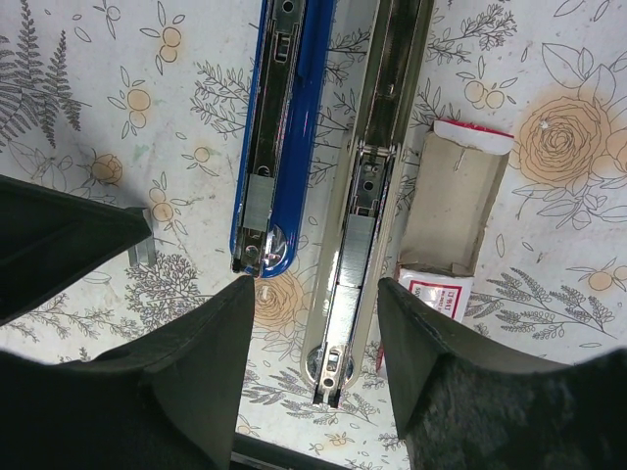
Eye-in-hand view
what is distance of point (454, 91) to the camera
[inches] 7.1
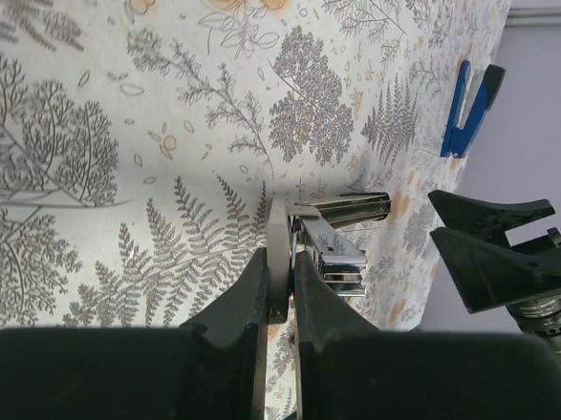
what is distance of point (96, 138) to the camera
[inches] 6.3
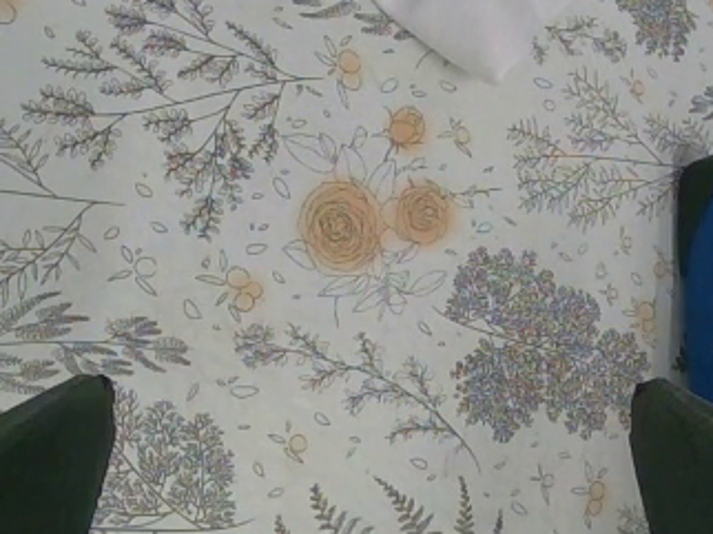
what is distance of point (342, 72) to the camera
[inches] 14.8
